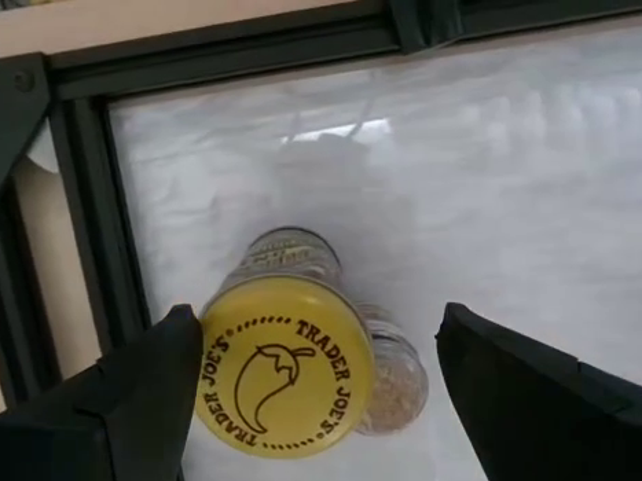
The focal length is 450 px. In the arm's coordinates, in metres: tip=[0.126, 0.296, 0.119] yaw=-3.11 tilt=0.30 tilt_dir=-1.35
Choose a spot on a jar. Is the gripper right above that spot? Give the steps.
Jar: pixel (400, 393)
Spot straight below the gripper: (318, 329)
Gap right in the picture ≈ 0.031 m
Gap up in the picture ≈ -0.036 m
Picture right, in the arm's axes = (cos(yaw), sin(yaw)) = (cos(-3.11), sin(-3.11)) = (-1.000, -0.032)
Picture up, in the arm's axes = (-sin(yaw), cos(yaw)) = (0.032, -1.000)
Move = gap right * picture right + gap up * picture up = 0.031 * (-1.000, -0.032) + (-0.036) * (0.032, -1.000) = (-0.032, 0.035) m
Goal = tip + move = (0.126, 0.296) + (-0.032, 0.035) = (0.094, 0.331) m
Distance to move = sqrt((-0.032)^2 + 0.035^2) = 0.047 m
Lined up (within 0.02 m)? 0.047 >= 0.02, so no
